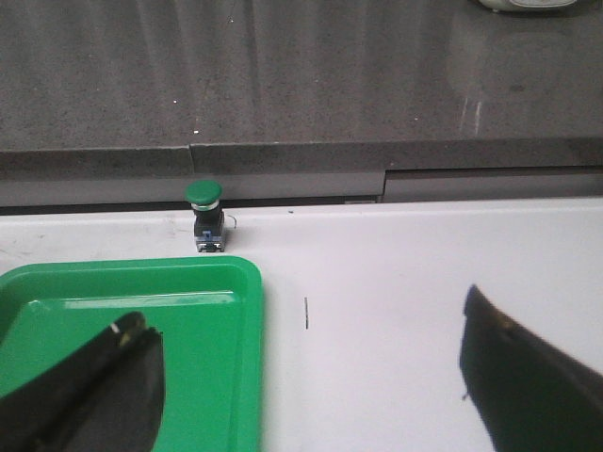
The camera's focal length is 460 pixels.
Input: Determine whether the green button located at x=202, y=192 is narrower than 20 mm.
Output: no
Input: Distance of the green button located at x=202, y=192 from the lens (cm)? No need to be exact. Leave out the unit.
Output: 48
